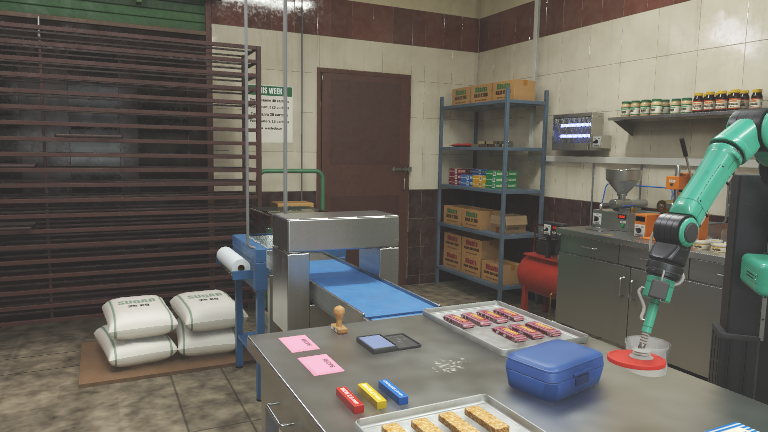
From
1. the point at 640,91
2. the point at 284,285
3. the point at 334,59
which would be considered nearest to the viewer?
the point at 284,285

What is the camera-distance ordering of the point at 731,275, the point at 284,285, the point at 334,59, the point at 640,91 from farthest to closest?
the point at 334,59, the point at 640,91, the point at 284,285, the point at 731,275

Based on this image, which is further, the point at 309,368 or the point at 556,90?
the point at 556,90

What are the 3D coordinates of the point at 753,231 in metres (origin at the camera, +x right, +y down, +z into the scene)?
(0.970, 0.041, 1.528)

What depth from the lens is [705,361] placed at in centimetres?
320.2

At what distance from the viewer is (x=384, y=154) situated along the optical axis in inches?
227.32

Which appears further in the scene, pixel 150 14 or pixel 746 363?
pixel 150 14

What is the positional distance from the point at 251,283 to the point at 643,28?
11.044 feet

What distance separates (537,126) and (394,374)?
4415 millimetres

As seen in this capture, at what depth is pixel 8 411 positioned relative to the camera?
3.034m

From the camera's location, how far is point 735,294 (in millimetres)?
1556

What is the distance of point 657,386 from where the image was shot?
4.326 ft

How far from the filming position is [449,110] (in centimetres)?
608.2

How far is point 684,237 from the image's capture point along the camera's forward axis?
3.732 feet

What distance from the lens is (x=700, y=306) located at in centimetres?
321.8

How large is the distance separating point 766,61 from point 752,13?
0.323 m

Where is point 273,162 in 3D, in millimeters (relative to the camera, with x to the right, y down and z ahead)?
(-1010, -489, 5319)

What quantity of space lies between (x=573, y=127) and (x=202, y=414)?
144.19 inches

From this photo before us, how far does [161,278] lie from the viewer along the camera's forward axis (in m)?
5.006

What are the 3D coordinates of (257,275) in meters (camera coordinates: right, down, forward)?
(-0.676, 0.318, 3.112)

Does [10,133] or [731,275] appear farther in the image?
[10,133]

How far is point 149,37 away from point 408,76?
2589 millimetres

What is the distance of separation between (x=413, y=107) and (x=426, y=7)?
1.003 metres
